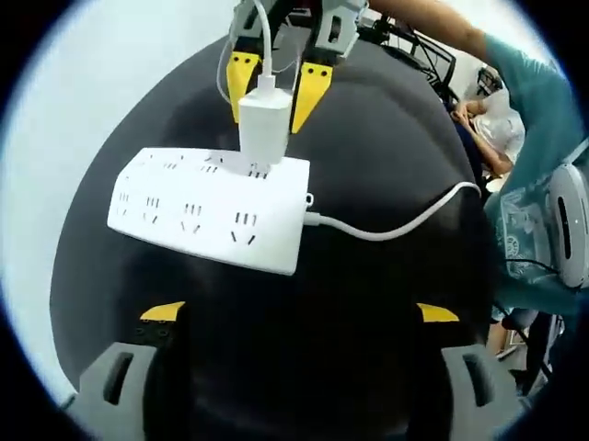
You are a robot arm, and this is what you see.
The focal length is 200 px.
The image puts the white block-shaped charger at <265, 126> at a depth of 11 cm.
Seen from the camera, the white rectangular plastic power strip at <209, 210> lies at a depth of 14 cm.
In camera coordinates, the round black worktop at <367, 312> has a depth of 15 cm.
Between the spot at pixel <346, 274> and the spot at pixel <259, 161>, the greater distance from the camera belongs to the spot at pixel <346, 274>.
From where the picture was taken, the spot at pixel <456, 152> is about 26 cm away.
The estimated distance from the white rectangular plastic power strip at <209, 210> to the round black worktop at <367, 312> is 16 cm.
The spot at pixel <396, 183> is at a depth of 21 cm.
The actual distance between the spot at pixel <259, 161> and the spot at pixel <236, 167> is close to 3 cm.
